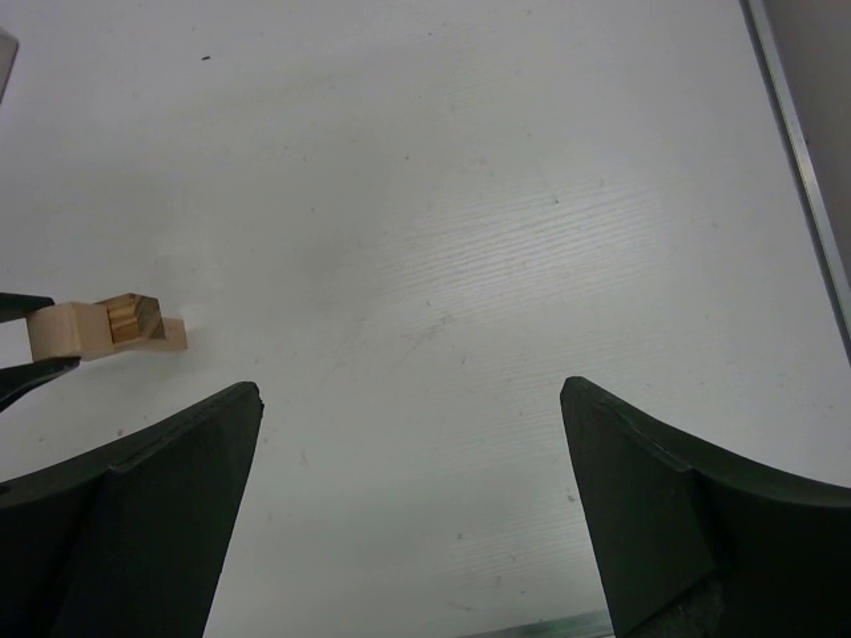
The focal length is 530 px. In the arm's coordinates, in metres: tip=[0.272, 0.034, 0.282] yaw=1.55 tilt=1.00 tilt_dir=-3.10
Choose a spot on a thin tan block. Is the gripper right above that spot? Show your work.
Thin tan block: at (134, 315)
Going straight down, the gripper lands at: (454, 389)
Gap right in the picture ≈ -0.193 m
Gap up in the picture ≈ 0.047 m
Picture right, in the arm's axes = (cos(yaw), sin(yaw)) = (cos(1.55), sin(1.55)) = (0.021, 1.000)
Picture up, in the arm's axes = (-sin(yaw), cos(yaw)) = (-1.000, 0.021)
Move = gap right × picture right + gap up × picture up = -0.193 × (0.021, 1.000) + 0.047 × (-1.000, 0.021) = (-0.051, -0.192) m
New position = tip + move = (0.272, 0.034) + (-0.051, -0.192) = (0.221, -0.158) m
Length of the move = √((-0.051)² + (-0.192)²) = 0.199 m
Lined up (within 0.02 m)? 0.199 ≥ 0.02, so no
